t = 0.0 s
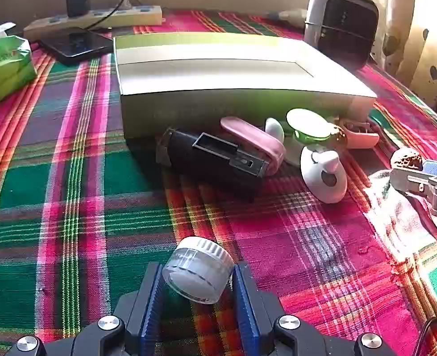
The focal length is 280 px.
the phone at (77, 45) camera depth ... 12.0 inches
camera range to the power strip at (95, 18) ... 15.0 inches
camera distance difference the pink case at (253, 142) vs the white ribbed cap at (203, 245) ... 2.3 inches
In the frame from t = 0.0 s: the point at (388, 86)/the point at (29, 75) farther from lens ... the point at (388, 86)
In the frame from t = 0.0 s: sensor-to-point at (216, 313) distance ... 4.5 inches
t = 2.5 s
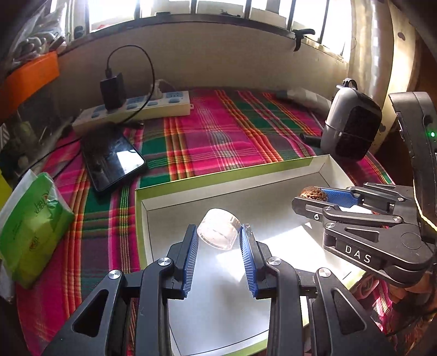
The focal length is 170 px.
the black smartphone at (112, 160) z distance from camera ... 7.5 inches
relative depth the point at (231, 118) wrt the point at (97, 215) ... 5.9 inches
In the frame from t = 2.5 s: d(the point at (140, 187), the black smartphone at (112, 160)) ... 2.5 inches
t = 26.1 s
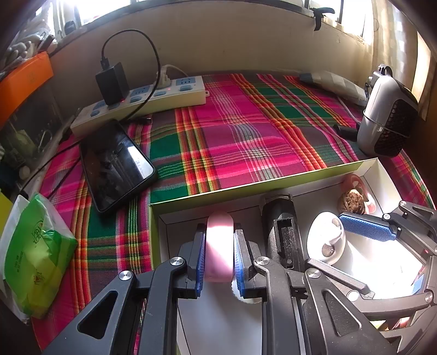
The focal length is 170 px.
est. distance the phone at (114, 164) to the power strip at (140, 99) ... 4.9 inches
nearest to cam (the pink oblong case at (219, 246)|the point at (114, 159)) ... the pink oblong case at (219, 246)
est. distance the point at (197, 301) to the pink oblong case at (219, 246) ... 1.9 inches
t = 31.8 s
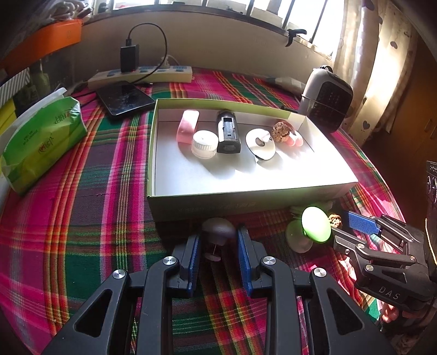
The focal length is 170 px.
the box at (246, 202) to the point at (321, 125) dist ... 11.4 inches
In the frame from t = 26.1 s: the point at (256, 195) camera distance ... 4.9 inches
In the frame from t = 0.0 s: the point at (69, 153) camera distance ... 6.8 inches
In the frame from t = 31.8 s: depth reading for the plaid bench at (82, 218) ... 4.3 inches
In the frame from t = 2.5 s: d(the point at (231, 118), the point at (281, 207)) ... 7.8 inches
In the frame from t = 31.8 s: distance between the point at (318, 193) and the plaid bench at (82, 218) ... 8.8 inches
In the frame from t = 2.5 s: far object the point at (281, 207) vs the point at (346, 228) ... the point at (281, 207)
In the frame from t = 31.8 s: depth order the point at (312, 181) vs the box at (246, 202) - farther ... the point at (312, 181)
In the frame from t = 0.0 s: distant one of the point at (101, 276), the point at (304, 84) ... the point at (304, 84)
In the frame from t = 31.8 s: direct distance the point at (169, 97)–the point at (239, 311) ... 12.2 inches
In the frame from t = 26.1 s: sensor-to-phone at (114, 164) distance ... 6.4 inches
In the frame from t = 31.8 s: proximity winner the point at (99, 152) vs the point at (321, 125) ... the point at (99, 152)
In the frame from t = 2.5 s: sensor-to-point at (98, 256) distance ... 4.8 inches
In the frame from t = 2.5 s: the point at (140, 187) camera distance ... 7.0 inches
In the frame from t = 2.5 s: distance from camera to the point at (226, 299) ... 4.5 inches
